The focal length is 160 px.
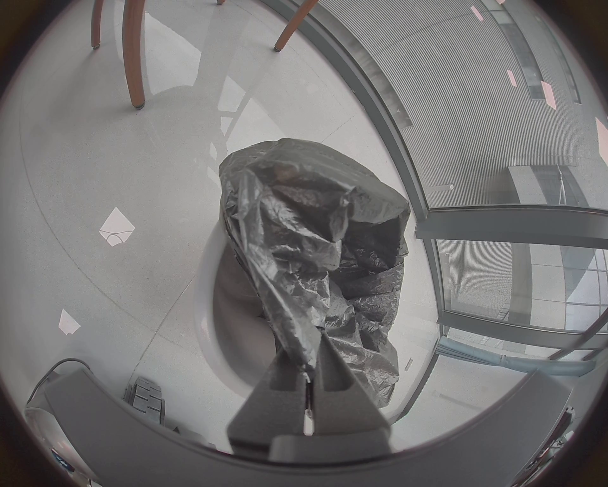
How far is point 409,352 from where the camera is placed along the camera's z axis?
3.149 feet

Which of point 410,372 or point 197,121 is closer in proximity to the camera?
point 197,121

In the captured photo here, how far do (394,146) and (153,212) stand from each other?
2.660 feet

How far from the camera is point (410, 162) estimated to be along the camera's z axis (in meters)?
0.631

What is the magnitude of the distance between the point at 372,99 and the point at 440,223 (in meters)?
0.665

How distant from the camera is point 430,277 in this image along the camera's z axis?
1.053 meters

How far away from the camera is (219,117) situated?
26.2cm

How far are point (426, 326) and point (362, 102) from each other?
65.96 inches

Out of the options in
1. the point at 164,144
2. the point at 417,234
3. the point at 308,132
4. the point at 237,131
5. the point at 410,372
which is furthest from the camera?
the point at 410,372

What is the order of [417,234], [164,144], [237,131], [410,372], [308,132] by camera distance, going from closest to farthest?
[164,144], [237,131], [308,132], [417,234], [410,372]

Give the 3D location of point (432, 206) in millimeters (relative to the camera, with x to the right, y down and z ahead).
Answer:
(718, -204, 752)

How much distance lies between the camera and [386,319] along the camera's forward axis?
6.55 inches

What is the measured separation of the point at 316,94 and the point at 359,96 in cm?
23.0

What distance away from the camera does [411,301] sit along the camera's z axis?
2.723 feet

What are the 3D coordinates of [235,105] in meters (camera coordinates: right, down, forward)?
(-0.146, -0.299, 0.275)

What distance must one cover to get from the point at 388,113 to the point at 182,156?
2.441ft

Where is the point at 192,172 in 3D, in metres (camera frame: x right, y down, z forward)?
(-0.200, -0.129, 0.249)

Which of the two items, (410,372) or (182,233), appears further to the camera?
(410,372)

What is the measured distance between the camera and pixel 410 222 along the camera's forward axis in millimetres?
750

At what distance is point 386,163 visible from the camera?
60.2 centimetres

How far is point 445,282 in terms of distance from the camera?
1125mm

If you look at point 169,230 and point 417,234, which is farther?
point 417,234

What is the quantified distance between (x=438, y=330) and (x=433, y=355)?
0.548m
